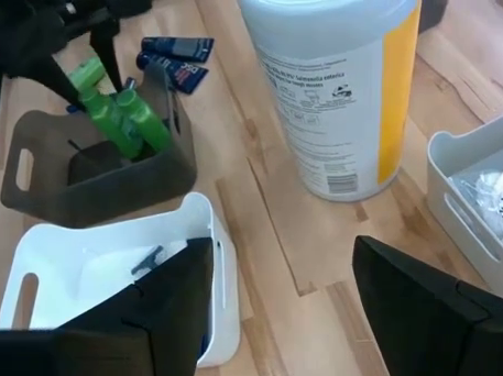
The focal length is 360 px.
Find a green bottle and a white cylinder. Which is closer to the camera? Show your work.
Green bottle: pixel (110, 121), depth ≈ 39.4 cm
White cylinder: pixel (332, 44), depth ≈ 18.7 cm
Compare the depths: 18.7 < 39.4
Closer: white cylinder
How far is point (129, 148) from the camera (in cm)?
43.2
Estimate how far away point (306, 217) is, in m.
0.35
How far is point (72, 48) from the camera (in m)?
0.62
